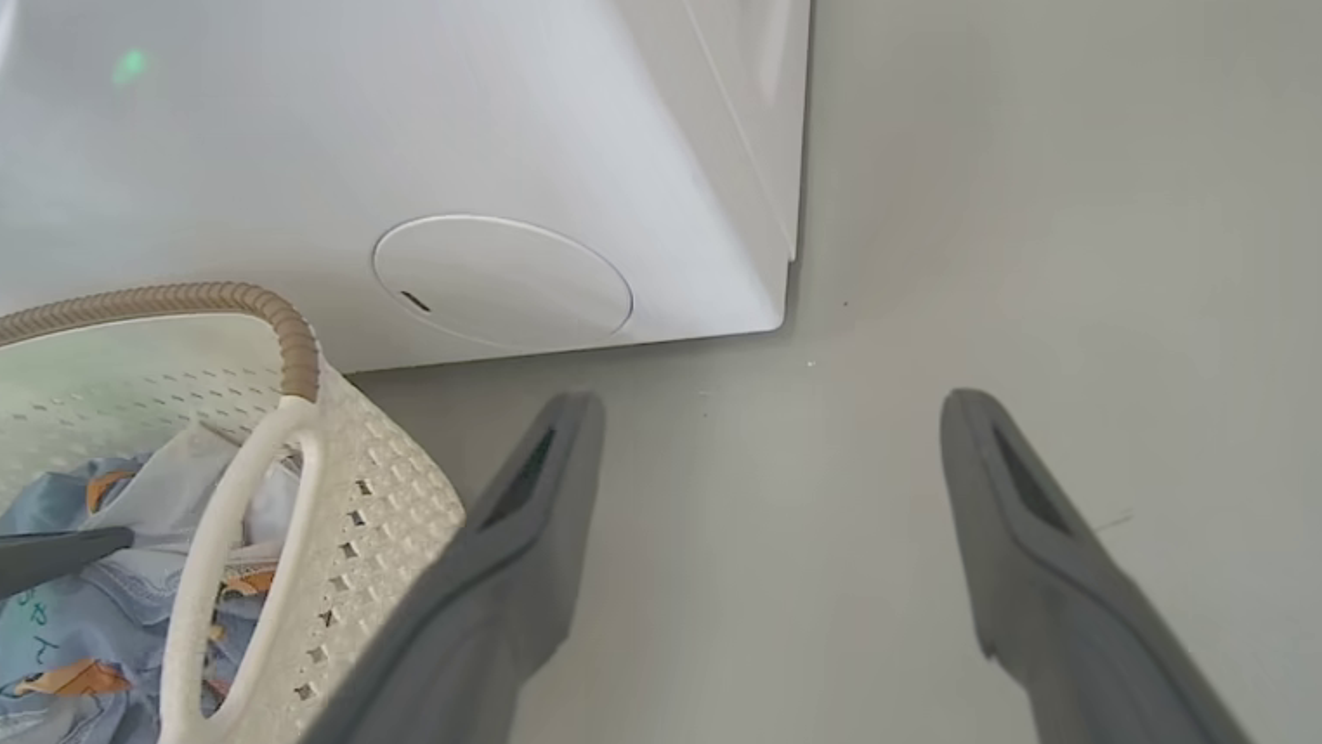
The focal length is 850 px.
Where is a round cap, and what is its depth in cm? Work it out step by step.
Location: (502, 280)
Edge pixels: (376, 242), (626, 325)
Size in pixels = sqrt((626 - 376)^2 + (325 - 242)^2) = 263 px
Physical size ≈ 11.0 cm
Distance = focal length * physical size / size in pixels = 850 * 11.0 / 263 = 35.6 cm
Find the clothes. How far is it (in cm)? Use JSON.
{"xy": [66, 659], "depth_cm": 35.5}
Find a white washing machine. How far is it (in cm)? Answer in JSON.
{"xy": [330, 2], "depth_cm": 23.2}
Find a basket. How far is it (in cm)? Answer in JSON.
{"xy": [380, 502], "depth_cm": 31.7}
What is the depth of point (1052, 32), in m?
0.439
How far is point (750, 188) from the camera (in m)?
0.342
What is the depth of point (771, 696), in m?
0.318
